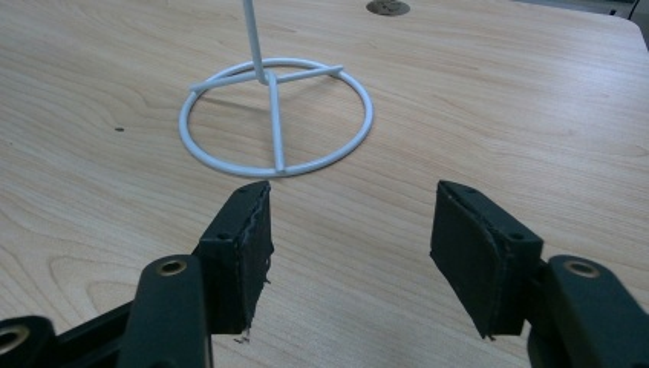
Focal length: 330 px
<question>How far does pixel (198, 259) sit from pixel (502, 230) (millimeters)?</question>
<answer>65 mm</answer>
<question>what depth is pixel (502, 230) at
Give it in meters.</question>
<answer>0.072 m</answer>
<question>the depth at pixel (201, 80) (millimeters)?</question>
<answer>269 mm</answer>
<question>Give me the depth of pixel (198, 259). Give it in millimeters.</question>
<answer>68 mm</answer>
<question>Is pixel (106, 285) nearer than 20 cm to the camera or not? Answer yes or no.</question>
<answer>Yes</answer>
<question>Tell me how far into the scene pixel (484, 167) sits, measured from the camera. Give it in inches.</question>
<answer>7.9 in</answer>
